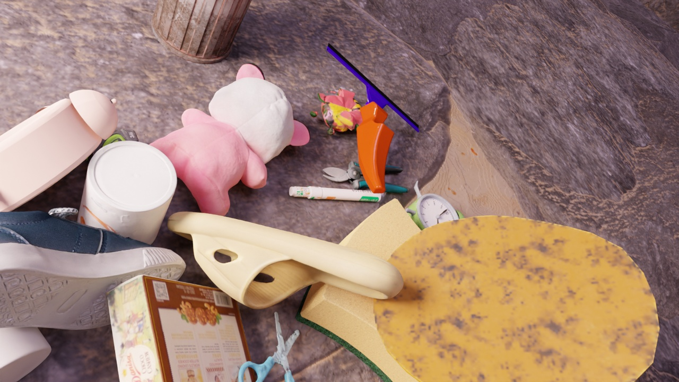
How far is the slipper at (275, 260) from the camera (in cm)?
50.1
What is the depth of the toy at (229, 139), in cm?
62.4
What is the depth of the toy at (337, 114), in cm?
77.9
